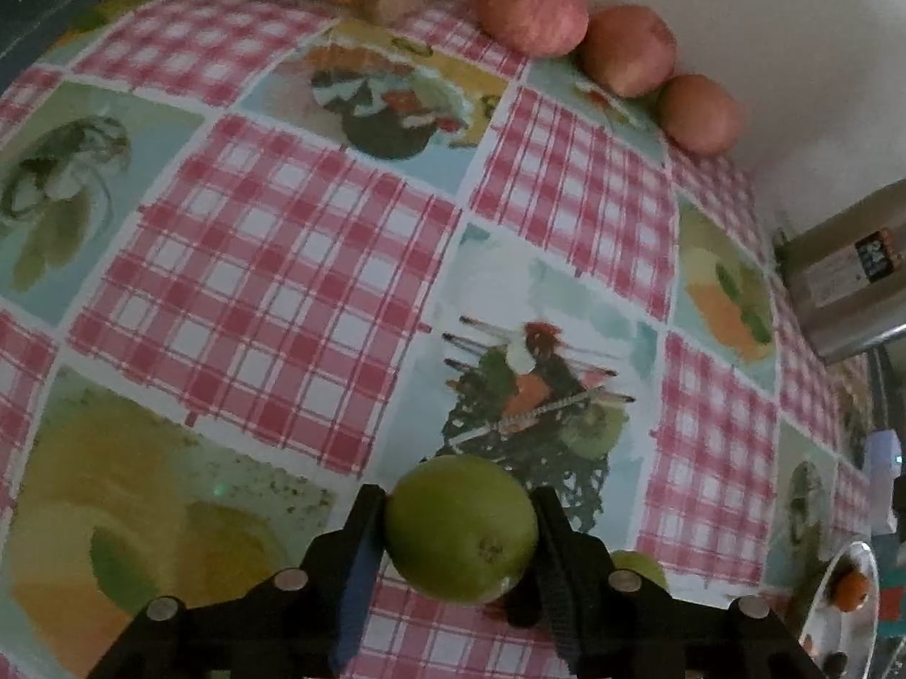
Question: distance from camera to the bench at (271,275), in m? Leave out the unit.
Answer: 0.152

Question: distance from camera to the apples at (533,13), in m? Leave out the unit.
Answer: 0.211

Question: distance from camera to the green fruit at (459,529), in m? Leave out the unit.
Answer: 0.095

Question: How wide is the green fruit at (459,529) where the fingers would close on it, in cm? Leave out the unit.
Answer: 3.7

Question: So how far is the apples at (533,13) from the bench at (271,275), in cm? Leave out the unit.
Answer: 23.9

